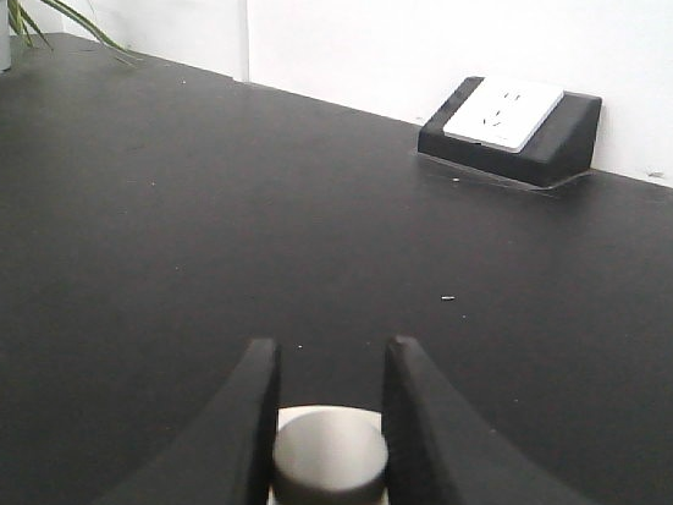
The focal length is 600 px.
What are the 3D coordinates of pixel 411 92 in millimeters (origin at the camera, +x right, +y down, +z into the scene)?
(92, -198, 738)

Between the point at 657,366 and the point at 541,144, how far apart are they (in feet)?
0.941

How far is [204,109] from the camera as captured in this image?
31.34 inches

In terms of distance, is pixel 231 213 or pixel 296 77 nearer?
pixel 231 213

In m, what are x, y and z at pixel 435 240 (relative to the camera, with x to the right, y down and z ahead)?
(0.072, -0.009, 0.442)

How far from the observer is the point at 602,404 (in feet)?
0.929

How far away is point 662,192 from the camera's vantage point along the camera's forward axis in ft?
1.759

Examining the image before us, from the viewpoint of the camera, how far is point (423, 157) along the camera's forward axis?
61.9 centimetres

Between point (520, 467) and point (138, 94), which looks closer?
point (520, 467)

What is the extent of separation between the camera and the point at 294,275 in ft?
1.281

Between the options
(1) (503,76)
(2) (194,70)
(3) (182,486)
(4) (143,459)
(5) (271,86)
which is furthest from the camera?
(2) (194,70)

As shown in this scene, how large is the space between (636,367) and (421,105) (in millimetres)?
488

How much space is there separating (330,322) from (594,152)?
38.4 centimetres

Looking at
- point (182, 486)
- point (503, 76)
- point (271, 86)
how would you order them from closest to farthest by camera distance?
point (182, 486) → point (503, 76) → point (271, 86)

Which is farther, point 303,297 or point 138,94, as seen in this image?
point 138,94

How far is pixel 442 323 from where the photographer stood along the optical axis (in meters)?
0.343

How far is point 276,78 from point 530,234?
1.932ft

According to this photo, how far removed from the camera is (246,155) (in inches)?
24.33

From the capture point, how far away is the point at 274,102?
2.751 feet

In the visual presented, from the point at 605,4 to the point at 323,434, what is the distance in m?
0.561

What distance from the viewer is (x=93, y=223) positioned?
0.462 meters

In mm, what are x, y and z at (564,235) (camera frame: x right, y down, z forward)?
(170, -13, 452)

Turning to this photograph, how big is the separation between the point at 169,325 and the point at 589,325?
235mm
